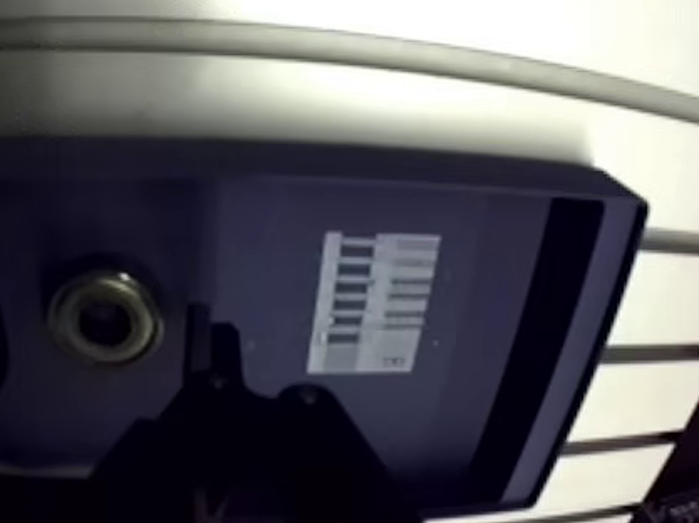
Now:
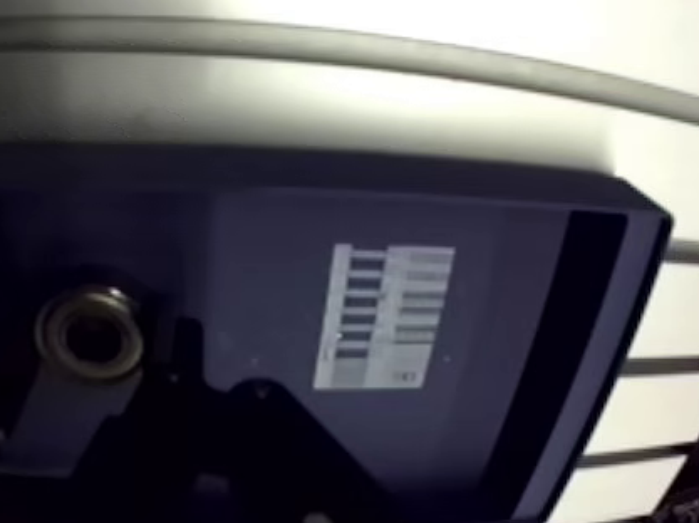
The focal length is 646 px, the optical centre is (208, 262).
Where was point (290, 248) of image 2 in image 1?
[284, 237]
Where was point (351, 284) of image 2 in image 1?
[341, 270]
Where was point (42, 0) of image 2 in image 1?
[43, 3]
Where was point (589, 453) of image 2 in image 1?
[574, 439]
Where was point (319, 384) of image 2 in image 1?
[312, 368]
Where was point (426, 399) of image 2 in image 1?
[415, 383]
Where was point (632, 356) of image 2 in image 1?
[613, 343]
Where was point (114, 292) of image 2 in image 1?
[124, 277]
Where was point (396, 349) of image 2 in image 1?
[385, 334]
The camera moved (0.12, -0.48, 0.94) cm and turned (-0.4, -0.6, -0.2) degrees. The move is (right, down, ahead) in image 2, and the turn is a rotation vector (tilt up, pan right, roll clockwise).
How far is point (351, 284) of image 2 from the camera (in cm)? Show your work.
In image 1: (341, 270)
Lens distortion: small
With the camera's turn undone = (341, 270) rotated by (0.4, 0.6, 0.2) degrees = (348, 266)
Parallax in y = 266 − 284 = -18 px
Pixels from centre = 266 − 262 = 4 px
Depth = (focal length × move down − pixels from centre × move ahead) / parallax = (646 × (-0.48) − 4 × 0.94) / (-18) = (-310.08 − 3.76) / (-18) = -313.84 / (-18) = 17.4 cm
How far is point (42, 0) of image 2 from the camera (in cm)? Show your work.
In image 1: (43, 3)
Lens distortion: too large to triangulate
Estimated depth ≈ 14.7 cm
